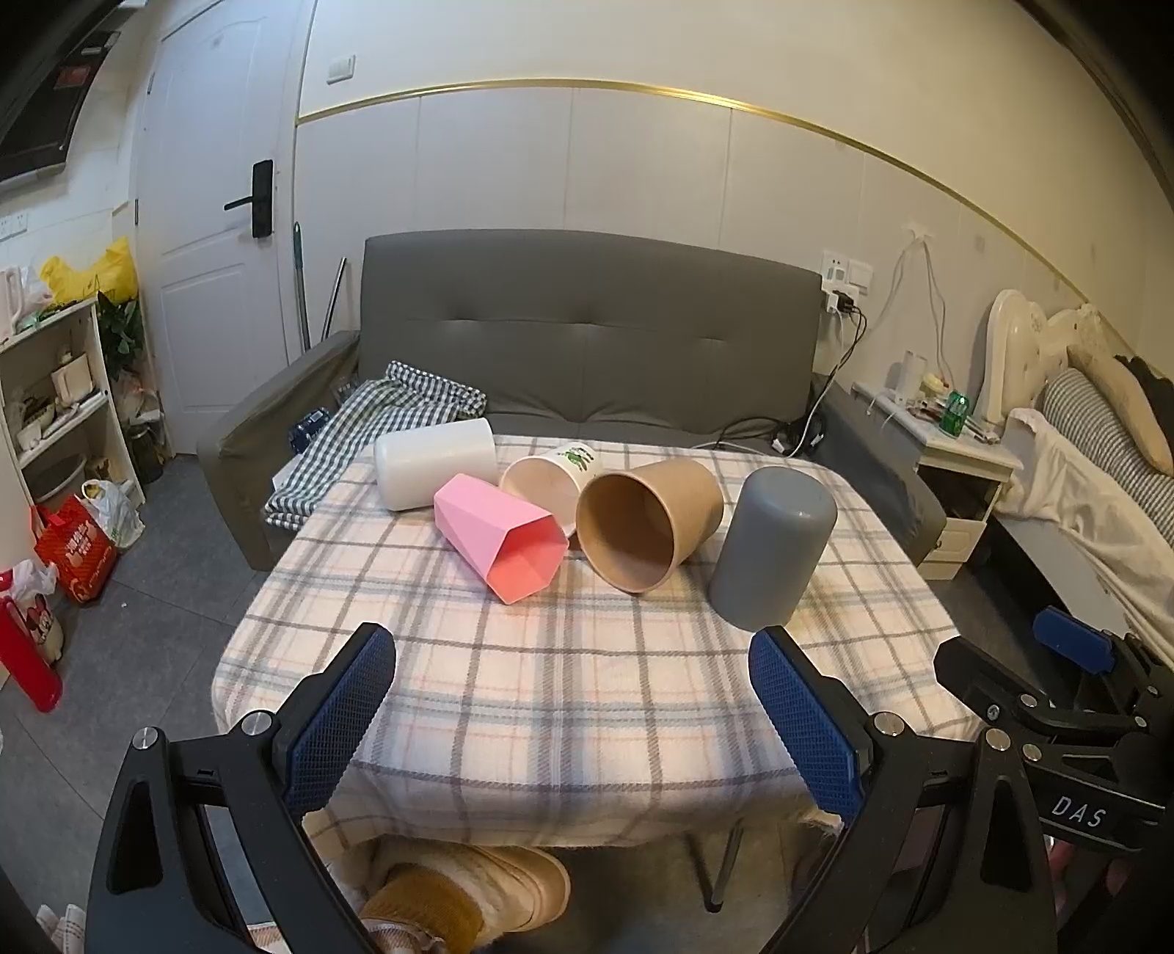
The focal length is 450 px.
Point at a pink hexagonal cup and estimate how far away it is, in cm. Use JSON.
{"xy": [500, 536], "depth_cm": 27.7}
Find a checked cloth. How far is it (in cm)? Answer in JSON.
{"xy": [382, 419], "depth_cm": 86.7}
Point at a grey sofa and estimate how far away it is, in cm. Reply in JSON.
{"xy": [588, 322], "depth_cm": 98.5}
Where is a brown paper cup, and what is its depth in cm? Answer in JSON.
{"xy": [645, 522], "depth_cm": 36.4}
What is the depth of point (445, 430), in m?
0.373
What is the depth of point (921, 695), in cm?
23.6
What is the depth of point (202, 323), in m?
1.107
